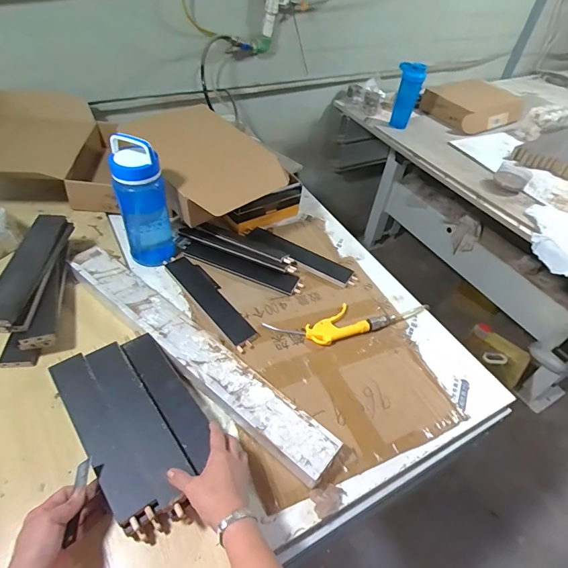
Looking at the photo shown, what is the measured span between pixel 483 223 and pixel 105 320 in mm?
1599

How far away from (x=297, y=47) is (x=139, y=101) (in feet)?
1.98

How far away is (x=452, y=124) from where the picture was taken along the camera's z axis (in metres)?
1.59

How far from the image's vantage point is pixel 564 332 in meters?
1.40

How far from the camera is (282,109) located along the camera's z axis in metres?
1.60

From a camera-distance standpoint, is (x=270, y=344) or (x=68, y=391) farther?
(x=270, y=344)

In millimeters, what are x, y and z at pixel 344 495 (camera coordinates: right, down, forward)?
(93, 324, 594)

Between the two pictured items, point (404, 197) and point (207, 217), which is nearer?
point (207, 217)

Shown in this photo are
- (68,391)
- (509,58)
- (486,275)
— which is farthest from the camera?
(509,58)

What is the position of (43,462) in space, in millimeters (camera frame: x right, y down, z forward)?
(-358, 267, 579)

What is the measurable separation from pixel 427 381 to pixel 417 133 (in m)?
1.13

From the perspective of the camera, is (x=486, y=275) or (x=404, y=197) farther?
(x=404, y=197)

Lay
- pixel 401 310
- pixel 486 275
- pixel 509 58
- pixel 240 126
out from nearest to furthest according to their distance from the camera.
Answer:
pixel 401 310 → pixel 240 126 → pixel 486 275 → pixel 509 58

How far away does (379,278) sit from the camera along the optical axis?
95.9 cm

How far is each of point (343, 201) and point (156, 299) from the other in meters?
1.50

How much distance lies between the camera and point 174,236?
3.148 ft

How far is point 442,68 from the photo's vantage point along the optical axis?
1840 mm

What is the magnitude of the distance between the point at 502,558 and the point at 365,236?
61.33 inches

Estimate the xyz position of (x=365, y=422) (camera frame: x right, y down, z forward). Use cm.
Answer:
(14.4, 24.5, 68.7)

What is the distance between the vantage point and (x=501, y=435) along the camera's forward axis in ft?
4.99

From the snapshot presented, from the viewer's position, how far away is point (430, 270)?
2.16m

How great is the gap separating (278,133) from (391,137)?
47.1 centimetres

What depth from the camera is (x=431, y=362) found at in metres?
0.79
